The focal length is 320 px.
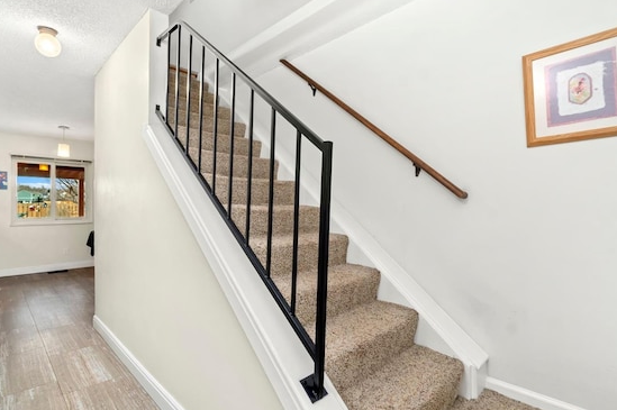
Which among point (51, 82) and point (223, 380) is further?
point (51, 82)

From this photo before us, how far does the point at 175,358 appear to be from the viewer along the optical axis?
1.75 metres

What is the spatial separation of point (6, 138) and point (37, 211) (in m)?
1.31

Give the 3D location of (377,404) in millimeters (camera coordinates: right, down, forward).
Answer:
(272, 804, 1273)

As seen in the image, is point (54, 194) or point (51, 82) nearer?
point (51, 82)

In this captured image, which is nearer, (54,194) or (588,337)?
(588,337)

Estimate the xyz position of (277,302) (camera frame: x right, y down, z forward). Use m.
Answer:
(-0.13, 0.41, 1.31)

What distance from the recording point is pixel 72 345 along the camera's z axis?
2.58 m

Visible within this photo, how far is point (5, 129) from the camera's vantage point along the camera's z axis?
483 centimetres

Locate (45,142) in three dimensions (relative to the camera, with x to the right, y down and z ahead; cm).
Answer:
(-473, -113, 542)

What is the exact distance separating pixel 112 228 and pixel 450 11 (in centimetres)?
288

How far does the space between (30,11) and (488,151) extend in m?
2.91

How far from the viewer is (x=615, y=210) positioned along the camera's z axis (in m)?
1.44

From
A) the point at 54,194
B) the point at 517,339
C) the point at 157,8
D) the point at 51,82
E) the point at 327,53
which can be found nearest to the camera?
the point at 517,339

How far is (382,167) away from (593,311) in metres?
1.26

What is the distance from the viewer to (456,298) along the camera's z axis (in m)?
1.85

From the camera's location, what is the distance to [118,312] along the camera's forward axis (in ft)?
8.07

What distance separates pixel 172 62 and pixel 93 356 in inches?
115

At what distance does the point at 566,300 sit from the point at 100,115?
366 centimetres

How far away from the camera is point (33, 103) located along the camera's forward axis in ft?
12.0

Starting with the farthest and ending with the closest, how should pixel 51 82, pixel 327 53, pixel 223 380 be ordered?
pixel 51 82 > pixel 327 53 > pixel 223 380

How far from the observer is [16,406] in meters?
1.79

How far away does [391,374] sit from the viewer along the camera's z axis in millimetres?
1511
